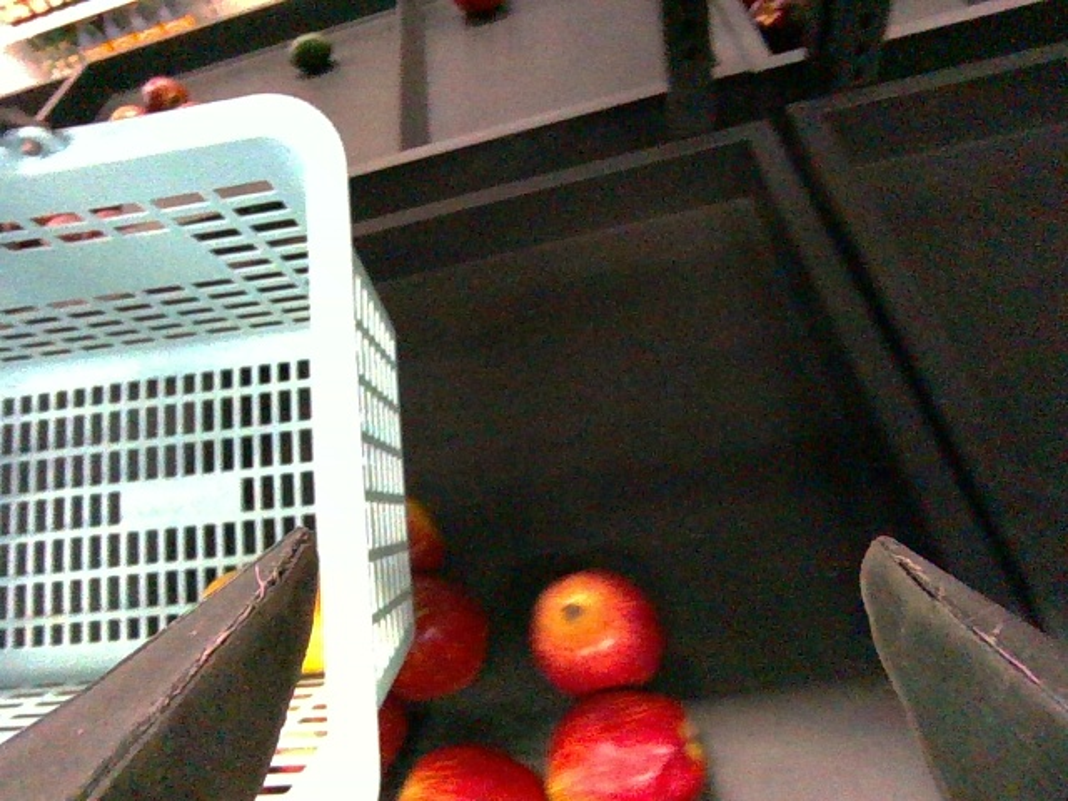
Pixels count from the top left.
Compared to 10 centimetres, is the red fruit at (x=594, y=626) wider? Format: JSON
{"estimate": false}

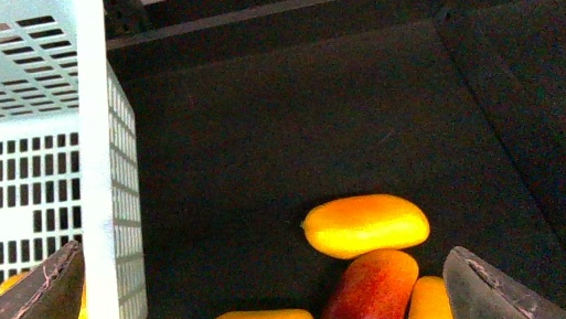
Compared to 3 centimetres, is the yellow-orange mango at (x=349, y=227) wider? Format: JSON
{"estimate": true}

